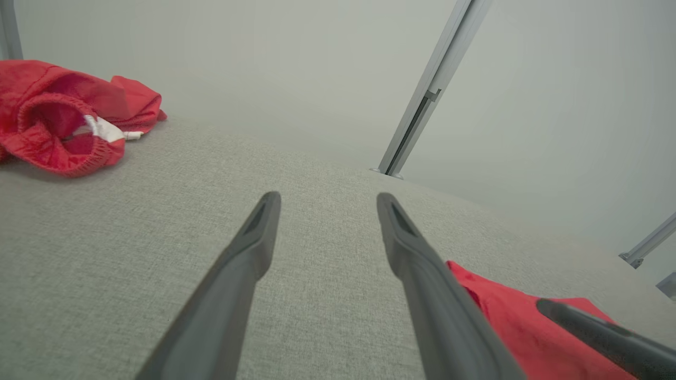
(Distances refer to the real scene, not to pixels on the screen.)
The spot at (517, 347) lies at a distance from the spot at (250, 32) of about 702 mm.
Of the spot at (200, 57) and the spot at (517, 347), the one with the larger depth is the spot at (200, 57).
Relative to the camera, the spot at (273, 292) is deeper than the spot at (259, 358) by 37 mm.
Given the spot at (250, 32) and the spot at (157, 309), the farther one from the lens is the spot at (250, 32).
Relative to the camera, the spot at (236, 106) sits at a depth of 676 mm.
